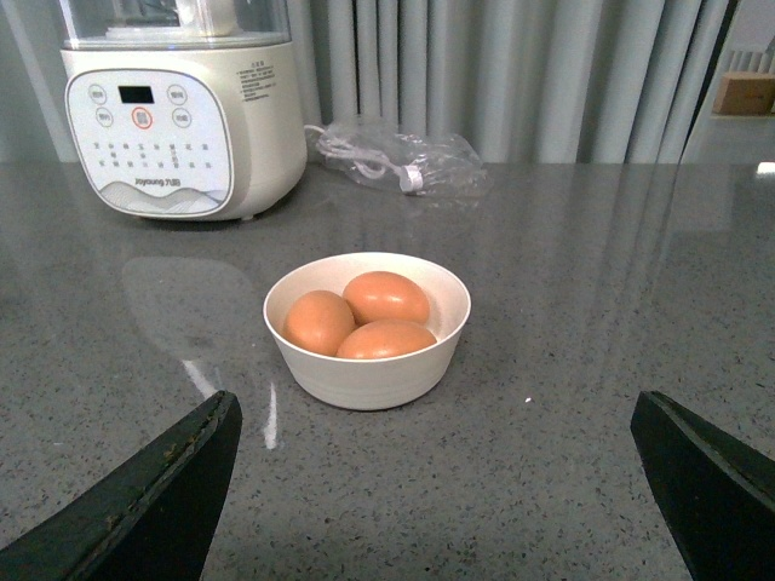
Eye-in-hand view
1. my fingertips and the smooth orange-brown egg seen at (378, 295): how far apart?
Approximately 200mm.
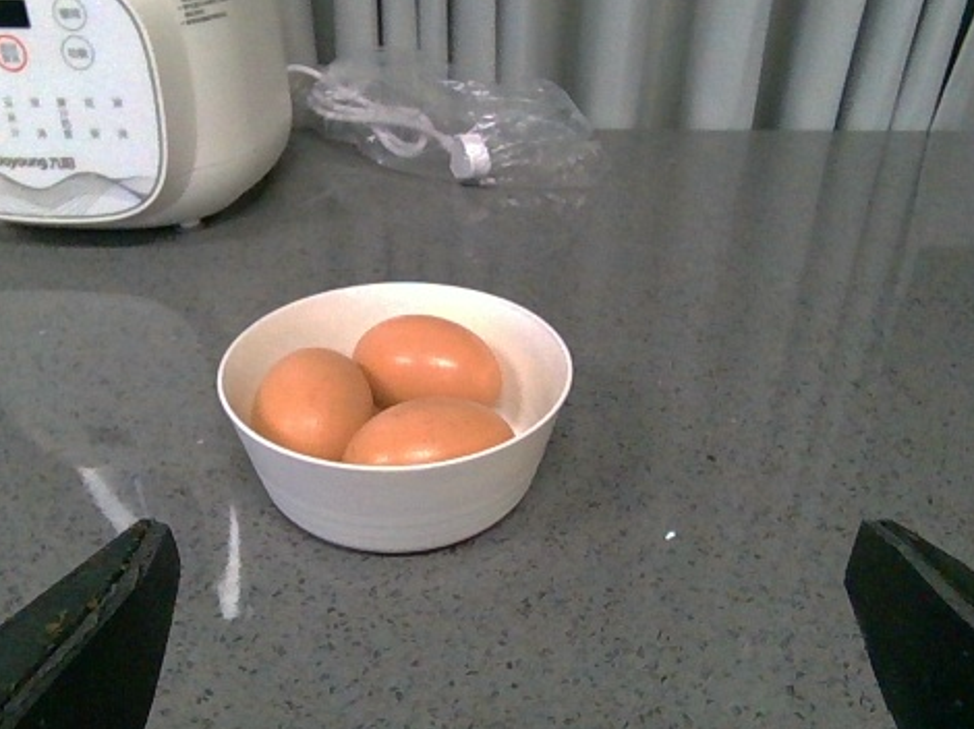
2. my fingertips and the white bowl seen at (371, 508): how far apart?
Approximately 146mm.
